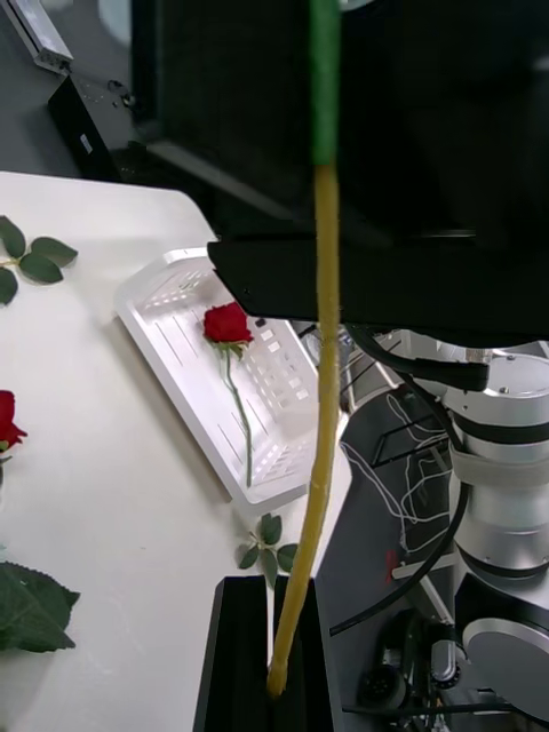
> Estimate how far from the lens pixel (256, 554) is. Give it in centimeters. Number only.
62.6
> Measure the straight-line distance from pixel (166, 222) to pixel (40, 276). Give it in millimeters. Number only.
355
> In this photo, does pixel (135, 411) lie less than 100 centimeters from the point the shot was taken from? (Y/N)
Y
